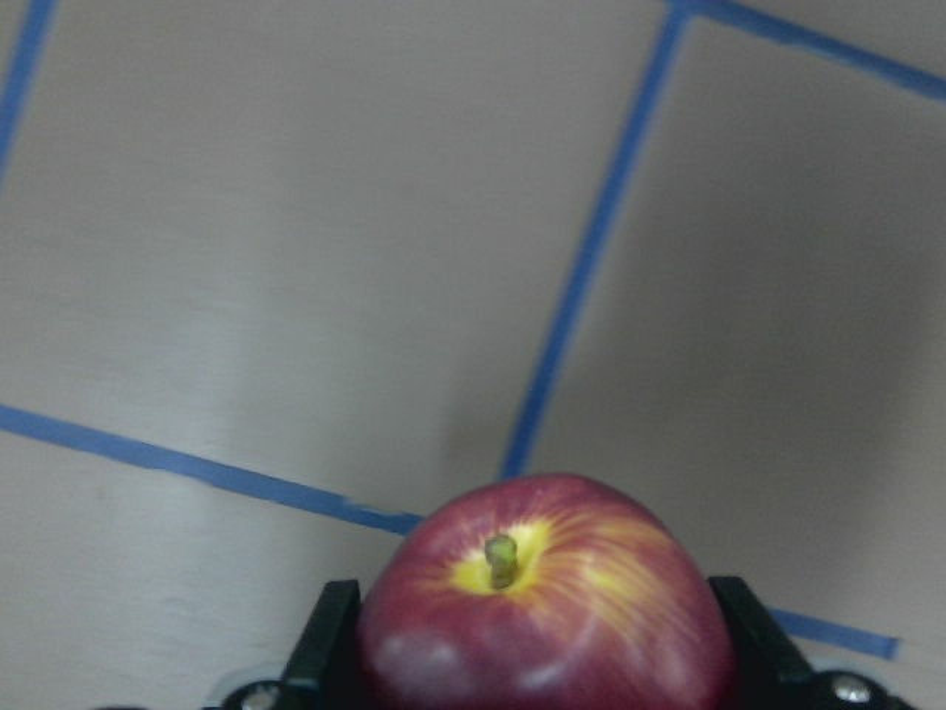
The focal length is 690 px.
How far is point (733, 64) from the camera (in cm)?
30.1
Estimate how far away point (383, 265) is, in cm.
28.9
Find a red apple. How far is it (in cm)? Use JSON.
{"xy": [602, 620], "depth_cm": 12.6}
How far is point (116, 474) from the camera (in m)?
0.281
